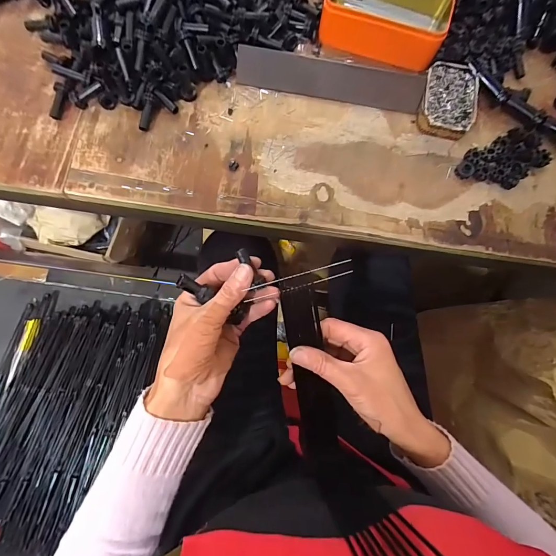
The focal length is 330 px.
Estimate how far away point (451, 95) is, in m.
0.38
